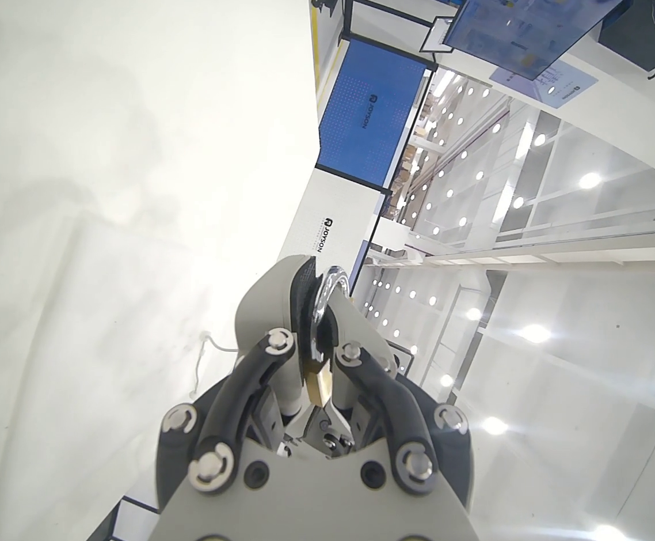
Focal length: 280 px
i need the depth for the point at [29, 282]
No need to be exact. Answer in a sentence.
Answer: Looking through the camera, the point at [29, 282] is about 0.1m away.
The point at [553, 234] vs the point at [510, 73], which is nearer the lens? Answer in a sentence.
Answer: Between the point at [553, 234] and the point at [510, 73], the one more in the foreground is the point at [510, 73].
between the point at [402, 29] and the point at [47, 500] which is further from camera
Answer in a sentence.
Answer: Of the pair the point at [402, 29] and the point at [47, 500], the one farther out is the point at [402, 29].
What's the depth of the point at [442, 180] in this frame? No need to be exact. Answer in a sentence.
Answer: The scene depth at the point at [442, 180] is 8.2m.
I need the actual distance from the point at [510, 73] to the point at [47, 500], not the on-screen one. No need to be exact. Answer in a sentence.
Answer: Between the point at [510, 73] and the point at [47, 500], the distance is 3.8m.
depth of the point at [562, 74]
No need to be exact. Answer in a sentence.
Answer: Relative to the camera, the point at [562, 74] sits at a depth of 2.4m.
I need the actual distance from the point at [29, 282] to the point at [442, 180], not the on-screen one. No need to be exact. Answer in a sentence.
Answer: distance from the point at [29, 282] to the point at [442, 180] is roughly 9.2m
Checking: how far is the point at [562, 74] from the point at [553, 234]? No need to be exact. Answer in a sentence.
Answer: The point at [562, 74] and the point at [553, 234] sit about 4.2m from each other.
